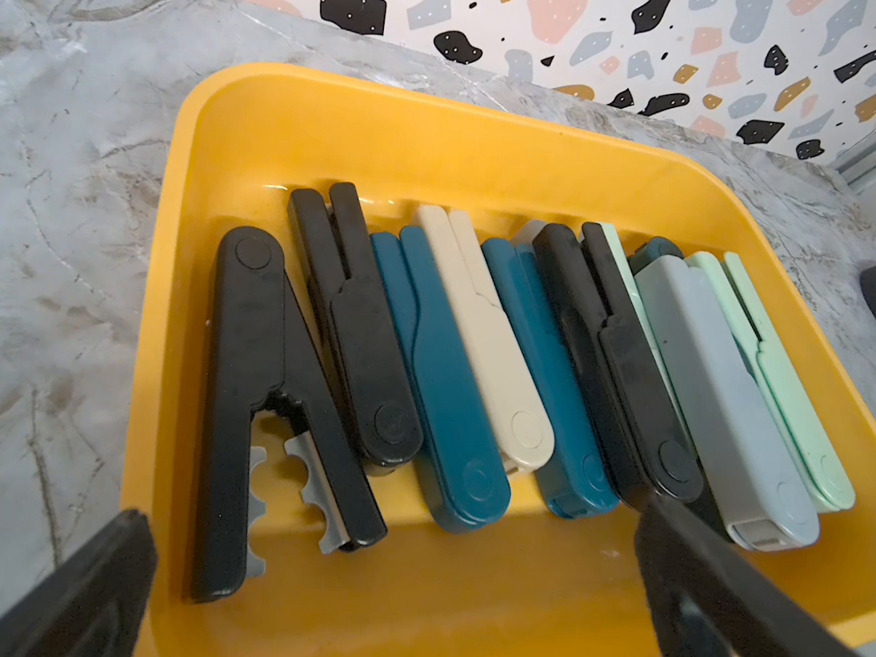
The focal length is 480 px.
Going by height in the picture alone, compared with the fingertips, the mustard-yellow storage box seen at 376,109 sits higher.
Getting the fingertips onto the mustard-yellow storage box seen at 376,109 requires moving 0.5 cm to the left, 4.0 cm up and 18.8 cm forward.
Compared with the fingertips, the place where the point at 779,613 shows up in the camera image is lower.
